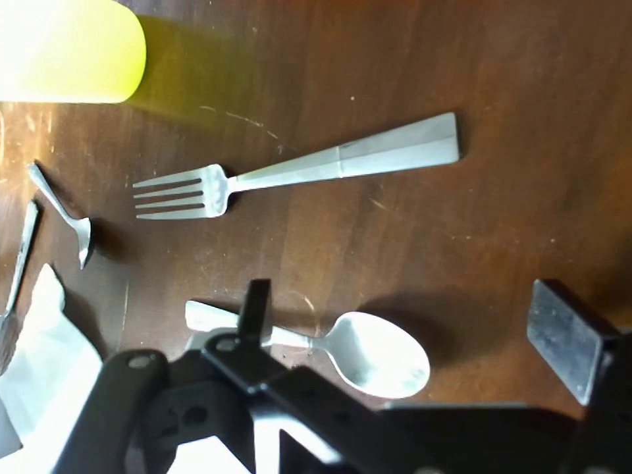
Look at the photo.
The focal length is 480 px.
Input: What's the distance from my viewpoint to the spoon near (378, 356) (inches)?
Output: 8.1 inches.
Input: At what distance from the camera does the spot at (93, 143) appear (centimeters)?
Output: 33.7 centimeters.
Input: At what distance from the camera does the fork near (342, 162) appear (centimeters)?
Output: 21.3 centimeters.
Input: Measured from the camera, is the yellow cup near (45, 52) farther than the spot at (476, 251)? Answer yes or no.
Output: Yes.
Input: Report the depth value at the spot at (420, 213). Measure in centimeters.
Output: 19.4 centimeters.
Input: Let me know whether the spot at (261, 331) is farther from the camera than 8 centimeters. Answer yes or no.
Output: Yes.
